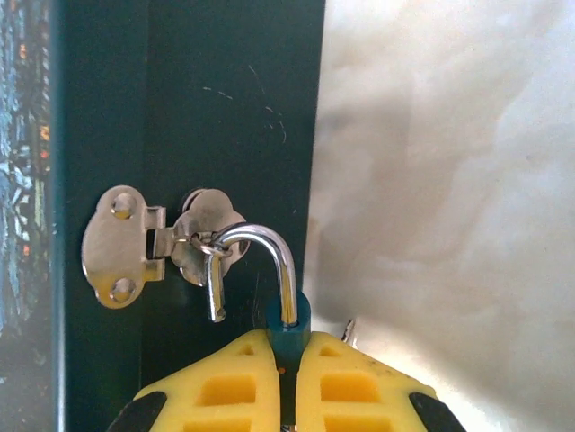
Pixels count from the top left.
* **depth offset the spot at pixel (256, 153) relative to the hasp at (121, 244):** 1 inch
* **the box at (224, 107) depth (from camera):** 3 inches
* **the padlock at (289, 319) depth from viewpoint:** 3 inches
